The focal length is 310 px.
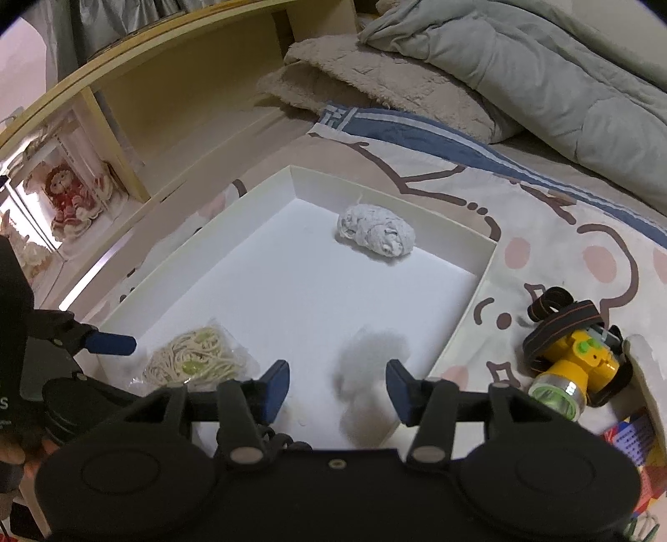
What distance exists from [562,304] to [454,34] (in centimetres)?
43.3

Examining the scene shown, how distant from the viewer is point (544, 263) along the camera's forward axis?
27.7 centimetres

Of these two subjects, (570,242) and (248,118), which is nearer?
(570,242)

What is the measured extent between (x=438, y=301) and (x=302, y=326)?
129 mm

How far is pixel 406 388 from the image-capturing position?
10.0 centimetres

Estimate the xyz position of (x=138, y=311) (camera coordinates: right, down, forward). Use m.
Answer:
(-0.214, 0.022, 0.281)

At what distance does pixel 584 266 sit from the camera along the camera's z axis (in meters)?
0.256

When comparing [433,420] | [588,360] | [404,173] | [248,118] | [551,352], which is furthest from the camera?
[248,118]

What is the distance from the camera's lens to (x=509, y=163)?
38.2 cm

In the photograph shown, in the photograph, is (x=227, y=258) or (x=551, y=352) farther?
(x=227, y=258)

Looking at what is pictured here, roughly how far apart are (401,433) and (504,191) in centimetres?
30.5

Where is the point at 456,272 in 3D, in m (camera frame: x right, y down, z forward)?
(0.118, -0.018, 0.299)

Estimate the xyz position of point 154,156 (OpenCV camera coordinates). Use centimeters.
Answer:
(-46.8, -33.7, 62.9)

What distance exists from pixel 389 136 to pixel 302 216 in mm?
196

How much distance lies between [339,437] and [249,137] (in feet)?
1.873

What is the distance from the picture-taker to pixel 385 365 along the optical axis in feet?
0.823

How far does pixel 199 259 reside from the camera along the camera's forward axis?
32.4 cm

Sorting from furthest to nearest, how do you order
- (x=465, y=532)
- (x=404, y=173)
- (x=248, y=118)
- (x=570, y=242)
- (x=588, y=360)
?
1. (x=248, y=118)
2. (x=404, y=173)
3. (x=570, y=242)
4. (x=588, y=360)
5. (x=465, y=532)

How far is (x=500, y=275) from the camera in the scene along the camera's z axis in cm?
28.5

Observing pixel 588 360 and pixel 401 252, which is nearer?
pixel 588 360

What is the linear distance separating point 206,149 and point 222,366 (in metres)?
0.490

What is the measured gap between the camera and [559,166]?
40.0 centimetres

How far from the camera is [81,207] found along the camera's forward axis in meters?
0.408
